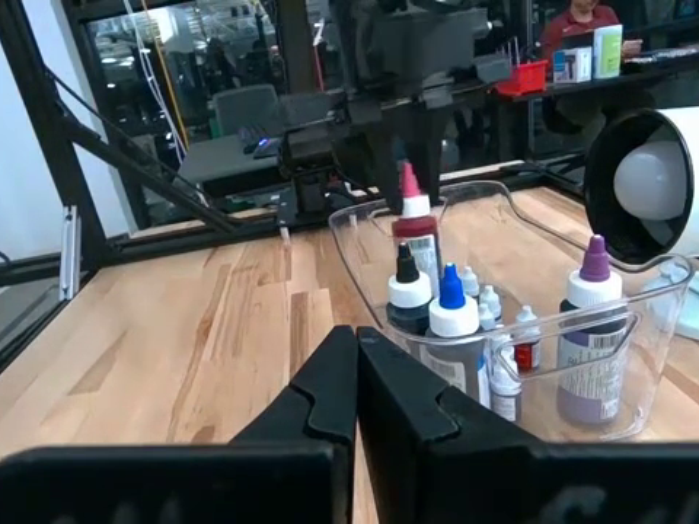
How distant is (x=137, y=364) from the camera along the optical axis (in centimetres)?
45.2

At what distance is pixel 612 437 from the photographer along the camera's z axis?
302mm

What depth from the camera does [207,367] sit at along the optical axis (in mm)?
432

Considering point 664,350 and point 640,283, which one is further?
point 640,283

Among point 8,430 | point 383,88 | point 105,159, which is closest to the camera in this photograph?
point 383,88

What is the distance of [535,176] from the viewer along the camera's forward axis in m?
0.799

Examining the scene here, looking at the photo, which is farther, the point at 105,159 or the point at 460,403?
the point at 105,159

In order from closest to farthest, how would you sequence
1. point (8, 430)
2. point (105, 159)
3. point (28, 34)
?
point (8, 430) < point (28, 34) < point (105, 159)

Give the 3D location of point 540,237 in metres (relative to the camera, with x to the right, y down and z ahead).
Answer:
(0.231, -0.029, 0.592)

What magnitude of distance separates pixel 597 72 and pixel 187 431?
3015 millimetres

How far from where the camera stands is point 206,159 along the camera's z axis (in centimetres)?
131.6

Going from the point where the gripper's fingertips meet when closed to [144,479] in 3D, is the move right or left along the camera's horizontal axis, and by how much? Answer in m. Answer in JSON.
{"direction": "left", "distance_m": 0.017}

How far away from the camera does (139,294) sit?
61.5cm

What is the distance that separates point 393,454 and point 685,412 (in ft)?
1.058

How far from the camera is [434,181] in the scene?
0.368 m

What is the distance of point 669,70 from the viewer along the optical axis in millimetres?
2717

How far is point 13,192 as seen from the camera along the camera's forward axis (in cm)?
283.4

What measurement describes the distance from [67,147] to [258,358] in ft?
1.561

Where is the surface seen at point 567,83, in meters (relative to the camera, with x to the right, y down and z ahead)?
(1.169, -0.965, 2.636)

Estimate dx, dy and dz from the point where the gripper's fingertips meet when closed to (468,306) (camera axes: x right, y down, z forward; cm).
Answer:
(6.4, 0.6, 16.4)

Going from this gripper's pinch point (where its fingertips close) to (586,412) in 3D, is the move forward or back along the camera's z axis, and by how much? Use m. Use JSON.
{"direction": "forward", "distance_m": 0.190}

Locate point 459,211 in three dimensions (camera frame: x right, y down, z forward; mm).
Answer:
(162, -75, 718)

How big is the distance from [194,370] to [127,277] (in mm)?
325

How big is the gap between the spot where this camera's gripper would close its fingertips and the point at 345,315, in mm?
377

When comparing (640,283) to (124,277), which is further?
(124,277)

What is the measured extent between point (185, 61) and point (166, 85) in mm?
216

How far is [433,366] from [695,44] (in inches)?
135.46
